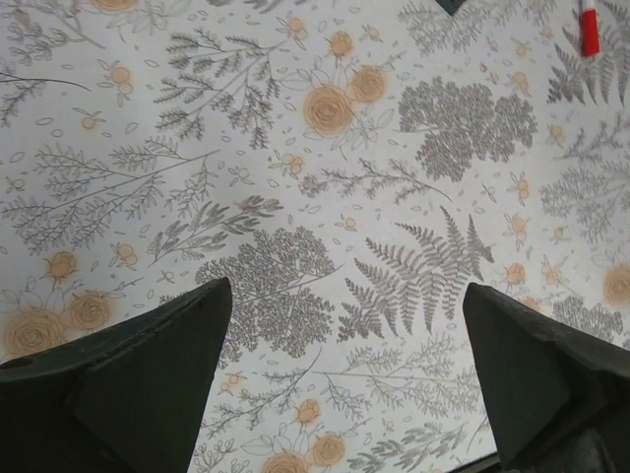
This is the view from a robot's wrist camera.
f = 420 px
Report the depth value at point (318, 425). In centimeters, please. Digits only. 35.5
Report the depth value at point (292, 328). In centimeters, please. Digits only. 34.9
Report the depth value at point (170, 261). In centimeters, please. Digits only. 33.7
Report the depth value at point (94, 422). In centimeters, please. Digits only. 7.7
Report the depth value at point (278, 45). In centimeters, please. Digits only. 34.1
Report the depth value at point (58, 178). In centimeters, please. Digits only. 32.5
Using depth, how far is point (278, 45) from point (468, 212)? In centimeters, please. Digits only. 21.1
